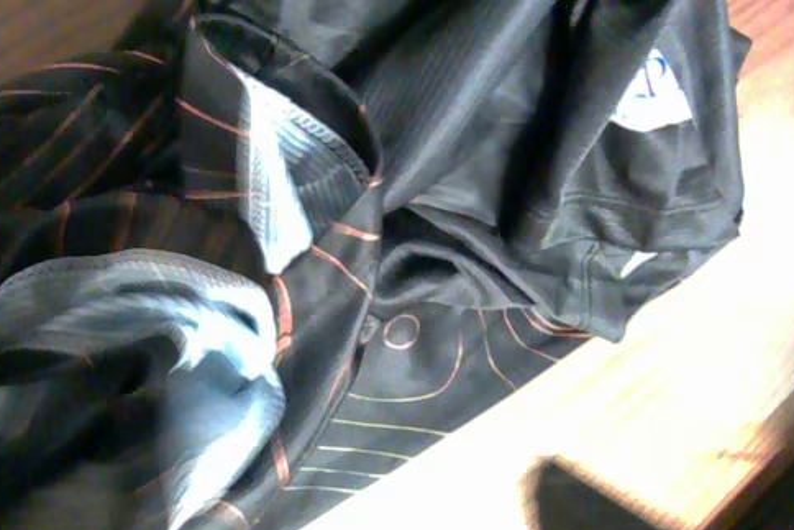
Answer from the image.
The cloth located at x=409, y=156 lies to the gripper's right.
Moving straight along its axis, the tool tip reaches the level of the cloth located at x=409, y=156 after 5 inches.
